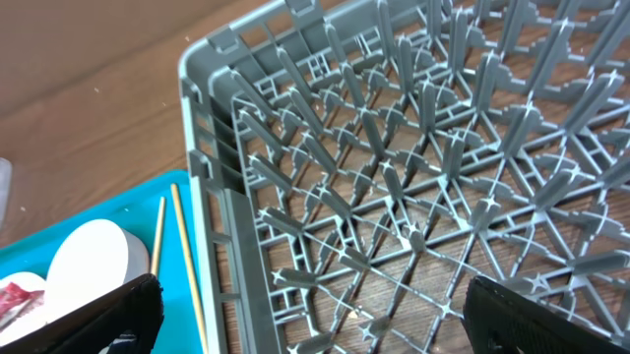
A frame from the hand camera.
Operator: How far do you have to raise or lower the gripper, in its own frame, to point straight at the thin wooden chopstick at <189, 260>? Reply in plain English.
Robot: Shift 17.3 cm down.
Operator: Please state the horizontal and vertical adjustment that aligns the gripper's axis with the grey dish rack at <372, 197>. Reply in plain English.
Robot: Shift 6.0 cm to the right and 8.3 cm down.
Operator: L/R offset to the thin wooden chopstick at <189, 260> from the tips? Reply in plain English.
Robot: Maybe 14.4 cm to the left.
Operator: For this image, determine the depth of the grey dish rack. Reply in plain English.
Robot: About 32.3 cm.
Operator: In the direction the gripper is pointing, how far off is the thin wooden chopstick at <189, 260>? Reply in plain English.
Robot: 22.4 cm more.
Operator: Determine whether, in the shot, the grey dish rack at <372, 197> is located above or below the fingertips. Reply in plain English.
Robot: The grey dish rack at <372, 197> appears above the fingertips in the shot.
